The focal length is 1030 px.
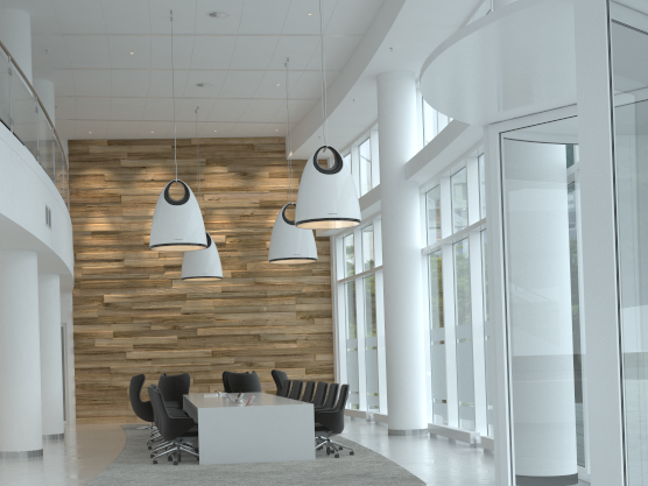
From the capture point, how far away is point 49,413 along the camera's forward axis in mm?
18653

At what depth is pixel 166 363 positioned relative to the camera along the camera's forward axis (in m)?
24.1

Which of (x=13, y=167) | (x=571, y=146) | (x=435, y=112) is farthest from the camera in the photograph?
(x=435, y=112)

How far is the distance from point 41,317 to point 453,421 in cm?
779

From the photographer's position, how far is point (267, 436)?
13.1m

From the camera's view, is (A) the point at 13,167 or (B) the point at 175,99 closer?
(A) the point at 13,167

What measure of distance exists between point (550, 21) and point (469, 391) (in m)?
10.7

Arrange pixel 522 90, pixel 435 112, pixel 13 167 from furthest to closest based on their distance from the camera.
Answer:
pixel 435 112, pixel 13 167, pixel 522 90

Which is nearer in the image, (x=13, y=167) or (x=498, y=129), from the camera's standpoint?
(x=498, y=129)

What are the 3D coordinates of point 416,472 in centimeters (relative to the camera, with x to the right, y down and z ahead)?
(105, 259, 1153)

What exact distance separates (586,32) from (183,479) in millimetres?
7526

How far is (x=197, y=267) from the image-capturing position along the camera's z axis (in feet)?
69.6

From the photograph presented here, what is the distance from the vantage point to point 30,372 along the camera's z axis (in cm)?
1509

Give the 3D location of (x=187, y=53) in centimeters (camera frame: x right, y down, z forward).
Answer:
(-238, -327, 1823)

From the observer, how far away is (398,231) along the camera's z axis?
17.6 m

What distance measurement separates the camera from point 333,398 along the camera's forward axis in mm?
14398

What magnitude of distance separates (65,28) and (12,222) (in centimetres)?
524

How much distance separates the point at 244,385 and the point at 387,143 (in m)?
5.62

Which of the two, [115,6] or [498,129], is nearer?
[498,129]

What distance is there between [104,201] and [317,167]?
11.9 meters

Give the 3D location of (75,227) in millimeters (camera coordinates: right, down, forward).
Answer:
(-5848, -357, 24207)

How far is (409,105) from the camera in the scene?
17890 mm

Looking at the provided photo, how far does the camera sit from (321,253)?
24890 mm
